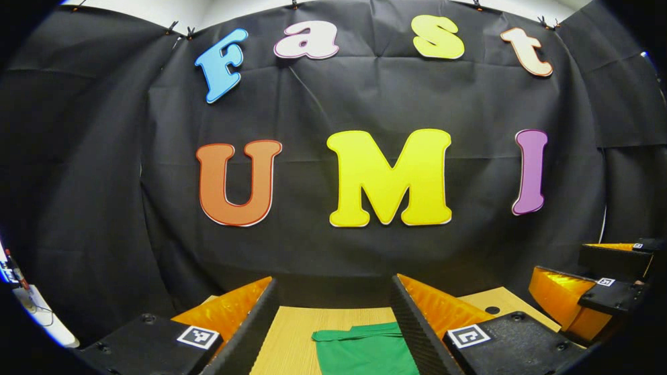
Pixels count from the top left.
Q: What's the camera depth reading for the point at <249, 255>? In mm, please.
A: 540
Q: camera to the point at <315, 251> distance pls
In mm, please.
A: 526
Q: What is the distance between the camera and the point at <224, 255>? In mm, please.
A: 545
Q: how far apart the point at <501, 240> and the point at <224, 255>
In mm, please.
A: 835
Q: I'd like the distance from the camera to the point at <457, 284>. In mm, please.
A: 522
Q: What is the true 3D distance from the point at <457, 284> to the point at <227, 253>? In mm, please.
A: 697
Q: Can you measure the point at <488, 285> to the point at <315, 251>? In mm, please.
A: 610
